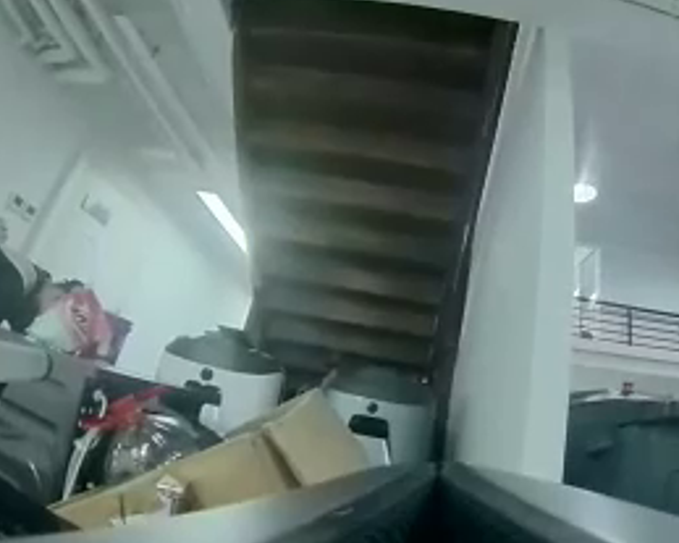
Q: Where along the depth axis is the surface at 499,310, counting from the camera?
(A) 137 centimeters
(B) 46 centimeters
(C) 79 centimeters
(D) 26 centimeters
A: A
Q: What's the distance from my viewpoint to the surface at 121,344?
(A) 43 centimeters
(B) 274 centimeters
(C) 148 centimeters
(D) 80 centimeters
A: C
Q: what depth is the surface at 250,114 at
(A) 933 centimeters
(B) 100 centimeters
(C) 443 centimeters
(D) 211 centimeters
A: D
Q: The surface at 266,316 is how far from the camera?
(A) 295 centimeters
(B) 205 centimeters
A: A
